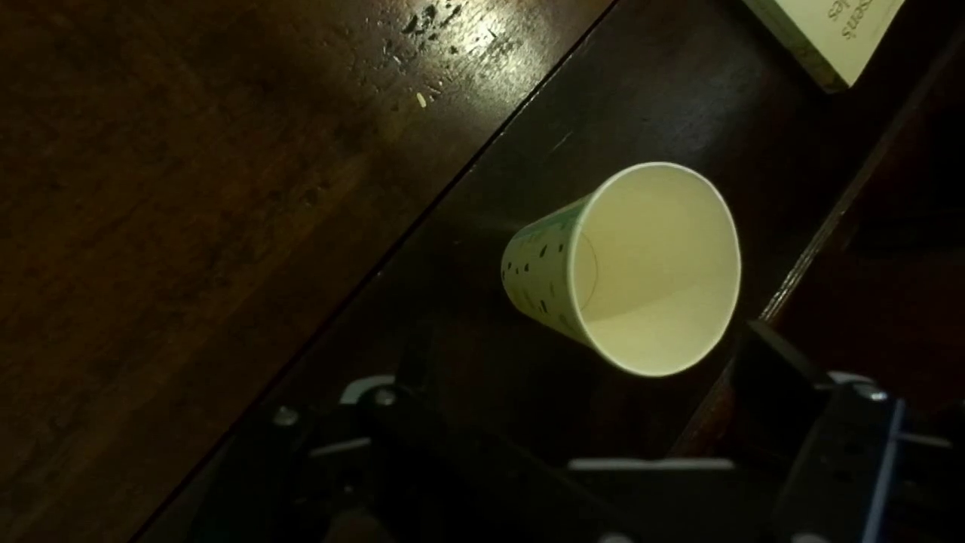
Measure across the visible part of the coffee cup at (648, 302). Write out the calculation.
Actual size ≈ 8.7 cm
Edge pixels: (585, 196), (687, 369)
Apparent size = √((687 - 585)² + (369 - 196)²) = 201 px
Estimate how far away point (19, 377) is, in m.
0.258
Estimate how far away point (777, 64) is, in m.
0.399
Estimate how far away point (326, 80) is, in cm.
30.6
